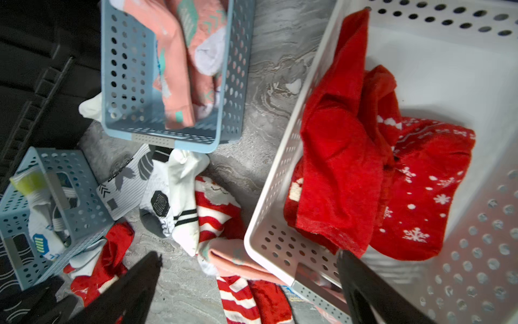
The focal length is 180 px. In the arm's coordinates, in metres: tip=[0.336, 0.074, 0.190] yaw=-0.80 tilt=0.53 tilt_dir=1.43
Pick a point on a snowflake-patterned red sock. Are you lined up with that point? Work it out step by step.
Snowflake-patterned red sock: pixel (434, 145)
Where the gripper would land: (289, 198)
Error right in the image ~ 0.138 m
Error up in the image ~ 0.060 m
Image right, in the arm's axes = (cos(yaw), sin(yaw)) = (cos(-0.80), sin(-0.80)) = (0.697, -0.717)
Image up, in the arm's axes = (-sin(yaw), cos(yaw)) = (0.717, 0.697)
Move = error right * image right + error up * image up = 0.138 * (0.697, -0.717) + 0.060 * (0.717, 0.697) = (0.139, -0.057) m
New position = tip + move = (0.336, 0.074) + (0.139, -0.057) = (0.475, 0.017) m
Distance to move = sqrt(0.139**2 + (-0.057)**2) = 0.150 m
Lined up (within 0.02 m)? 0.150 >= 0.02, so no
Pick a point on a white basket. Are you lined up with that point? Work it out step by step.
White basket: pixel (452, 65)
Where the gripper would land: (289, 198)
Error right in the image ~ 0.163 m
Error up in the image ~ 0.140 m
Image right, in the arm's axes = (cos(yaw), sin(yaw)) = (cos(-0.80), sin(-0.80)) = (0.697, -0.717)
Image up, in the arm's axes = (-sin(yaw), cos(yaw)) = (0.717, 0.697)
Move = error right * image right + error up * image up = 0.163 * (0.697, -0.717) + 0.140 * (0.717, 0.697) = (0.214, -0.019) m
New position = tip + move = (0.336, 0.074) + (0.214, -0.019) = (0.550, 0.055) m
Distance to move = sqrt(0.214**2 + (-0.019)**2) = 0.215 m
Lined up (within 0.02 m)? 0.215 >= 0.02, so no
